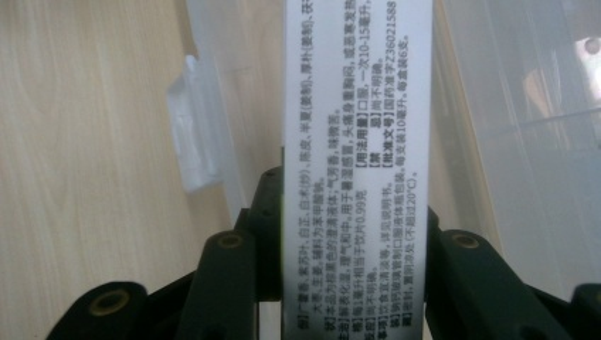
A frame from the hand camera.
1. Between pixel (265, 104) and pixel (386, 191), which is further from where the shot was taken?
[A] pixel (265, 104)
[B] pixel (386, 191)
A
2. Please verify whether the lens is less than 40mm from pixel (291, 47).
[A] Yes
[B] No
B
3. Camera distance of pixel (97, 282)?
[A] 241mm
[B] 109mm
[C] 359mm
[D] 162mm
A
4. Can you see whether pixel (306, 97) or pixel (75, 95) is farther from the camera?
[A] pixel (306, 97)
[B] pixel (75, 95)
B
